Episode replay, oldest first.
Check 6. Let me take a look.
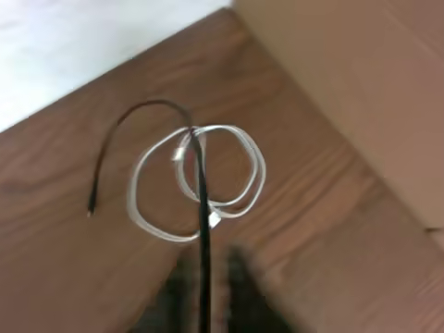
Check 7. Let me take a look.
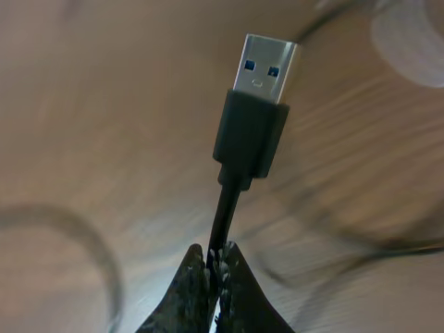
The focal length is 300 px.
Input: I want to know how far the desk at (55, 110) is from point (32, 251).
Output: 140 mm
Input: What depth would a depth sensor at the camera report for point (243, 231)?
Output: 272 mm
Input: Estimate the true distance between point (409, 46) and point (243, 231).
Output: 221 mm
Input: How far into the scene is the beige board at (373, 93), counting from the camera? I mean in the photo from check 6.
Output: 337 mm
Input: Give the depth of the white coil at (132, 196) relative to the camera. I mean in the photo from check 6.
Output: 362 mm
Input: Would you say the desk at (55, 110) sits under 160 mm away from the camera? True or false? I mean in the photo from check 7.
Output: false
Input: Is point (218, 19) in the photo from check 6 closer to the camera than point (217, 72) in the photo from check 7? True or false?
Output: false
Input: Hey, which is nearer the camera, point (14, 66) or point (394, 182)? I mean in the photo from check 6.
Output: point (14, 66)
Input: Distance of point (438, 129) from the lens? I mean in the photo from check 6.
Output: 299 mm
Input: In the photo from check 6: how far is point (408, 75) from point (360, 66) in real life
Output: 52 mm
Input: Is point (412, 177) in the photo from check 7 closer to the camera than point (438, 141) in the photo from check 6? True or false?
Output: true
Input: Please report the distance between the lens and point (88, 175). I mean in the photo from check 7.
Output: 284 mm
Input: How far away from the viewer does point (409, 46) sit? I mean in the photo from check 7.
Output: 270 mm
